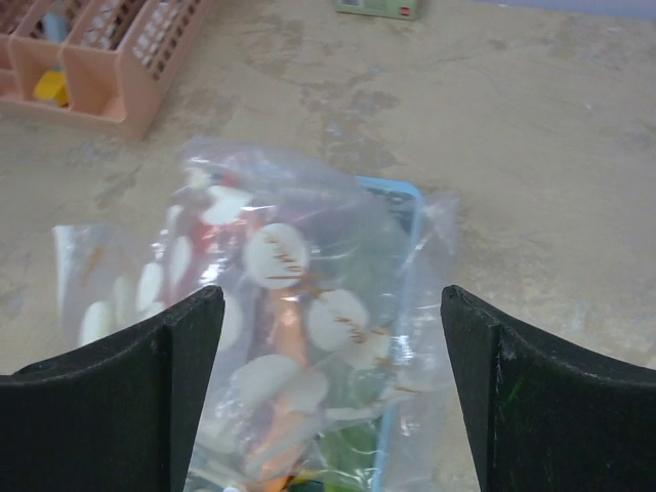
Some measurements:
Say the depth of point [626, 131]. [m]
0.445
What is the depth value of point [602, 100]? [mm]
461
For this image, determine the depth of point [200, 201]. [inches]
8.0
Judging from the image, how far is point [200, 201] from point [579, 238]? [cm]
38.2
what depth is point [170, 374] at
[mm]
102
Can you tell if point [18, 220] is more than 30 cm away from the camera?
Yes.
